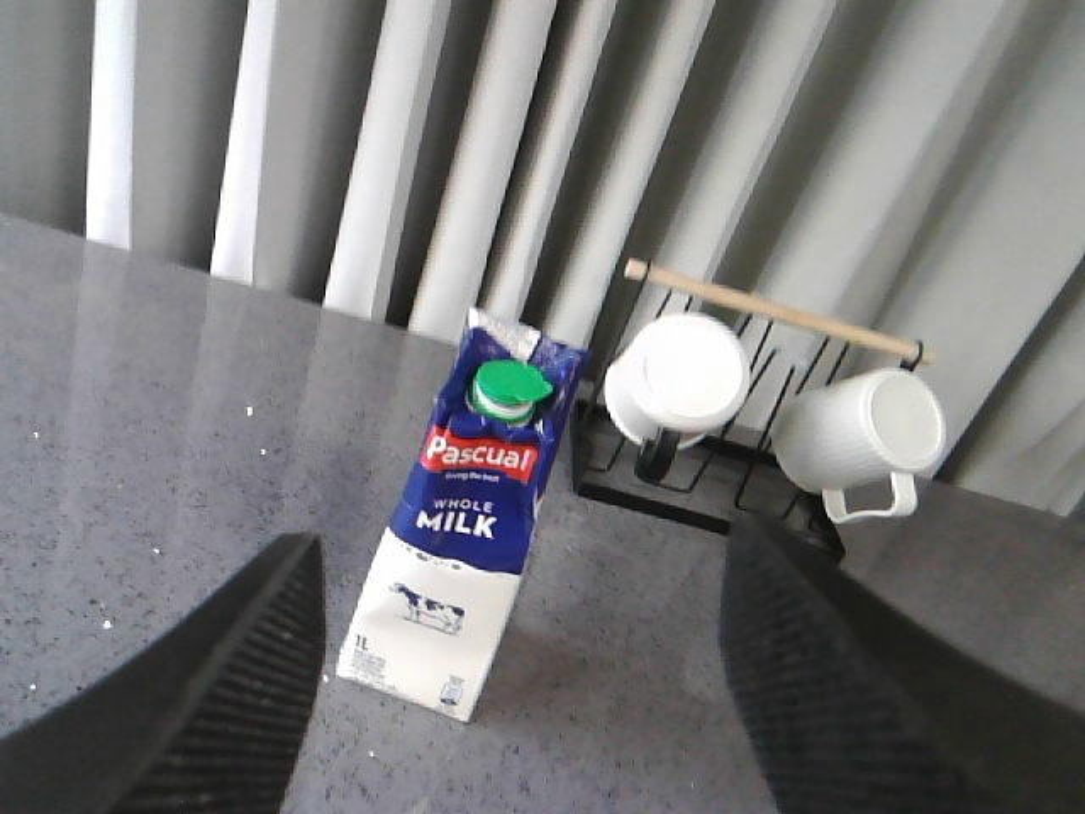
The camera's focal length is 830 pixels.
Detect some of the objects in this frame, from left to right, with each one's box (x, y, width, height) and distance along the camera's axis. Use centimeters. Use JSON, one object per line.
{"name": "blue milk carton", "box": [336, 310, 251, 411], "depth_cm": 39.4}
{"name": "black dish rack", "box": [571, 259, 361, 301], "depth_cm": 75.0}
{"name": "white mug", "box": [604, 314, 145, 135], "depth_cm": 57.9}
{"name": "white mug", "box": [771, 368, 175, 156], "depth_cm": 58.3}

